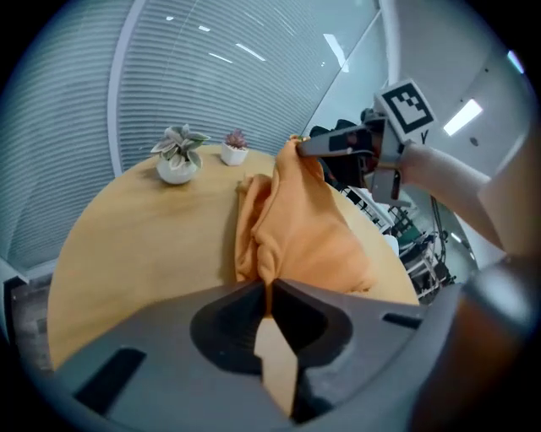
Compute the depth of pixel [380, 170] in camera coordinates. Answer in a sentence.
Pixel [380, 170] lies at roughly 12.9 cm from the camera.

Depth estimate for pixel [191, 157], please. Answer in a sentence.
The z-distance from the camera to pixel [191, 157] is 15.2 cm.

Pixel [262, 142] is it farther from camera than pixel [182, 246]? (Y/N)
Y.

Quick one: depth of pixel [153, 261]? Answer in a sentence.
The distance from the camera to pixel [153, 261] is 9.7 cm.

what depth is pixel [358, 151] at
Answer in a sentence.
The depth of pixel [358, 151] is 13.3 cm.

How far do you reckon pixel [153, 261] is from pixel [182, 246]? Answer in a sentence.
Pixel [153, 261] and pixel [182, 246] are 3.4 cm apart.

